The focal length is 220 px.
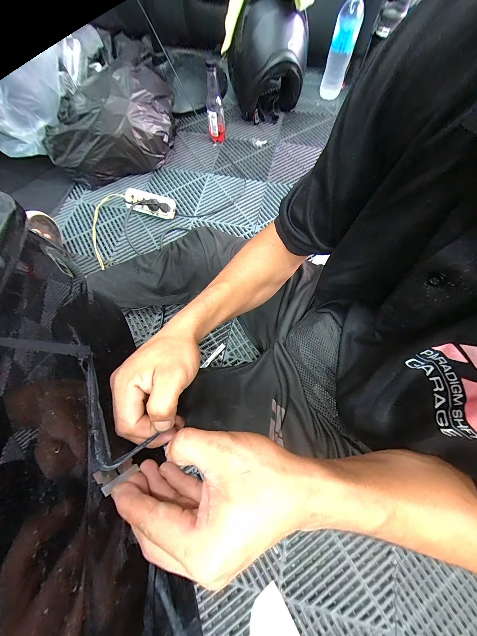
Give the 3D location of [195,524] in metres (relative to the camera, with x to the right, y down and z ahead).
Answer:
(-0.027, 0.128, 0.136)

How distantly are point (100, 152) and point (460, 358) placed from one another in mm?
881

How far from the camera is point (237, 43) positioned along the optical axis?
67.1 centimetres

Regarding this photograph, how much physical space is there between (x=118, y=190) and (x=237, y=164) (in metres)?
0.403

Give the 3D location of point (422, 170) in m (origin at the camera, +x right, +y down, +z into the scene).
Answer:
(0.143, -0.114, 0.171)

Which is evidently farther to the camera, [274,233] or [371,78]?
[274,233]

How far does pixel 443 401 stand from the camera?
0.179 m

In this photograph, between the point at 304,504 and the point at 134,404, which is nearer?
the point at 304,504

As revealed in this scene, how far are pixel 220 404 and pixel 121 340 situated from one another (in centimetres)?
28.2

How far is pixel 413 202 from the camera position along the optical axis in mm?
182

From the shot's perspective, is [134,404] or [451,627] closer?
[134,404]

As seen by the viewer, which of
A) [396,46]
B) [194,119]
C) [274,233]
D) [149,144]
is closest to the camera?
[396,46]

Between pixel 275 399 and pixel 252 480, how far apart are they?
18.3cm

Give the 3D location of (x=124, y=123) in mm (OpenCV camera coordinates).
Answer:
(-312, -531, 602)

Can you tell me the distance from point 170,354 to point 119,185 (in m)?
0.760

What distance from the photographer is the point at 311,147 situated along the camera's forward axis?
0.770 metres

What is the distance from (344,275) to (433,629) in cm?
62.8

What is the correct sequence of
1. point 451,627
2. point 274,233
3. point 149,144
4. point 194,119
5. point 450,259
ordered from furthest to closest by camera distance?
point 194,119
point 149,144
point 451,627
point 274,233
point 450,259

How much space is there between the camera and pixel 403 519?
0.171m

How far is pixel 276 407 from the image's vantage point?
315 millimetres

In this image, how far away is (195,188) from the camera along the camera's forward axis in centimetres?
72.0

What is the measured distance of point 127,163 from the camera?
675mm

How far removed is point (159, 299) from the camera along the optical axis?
52.4 centimetres
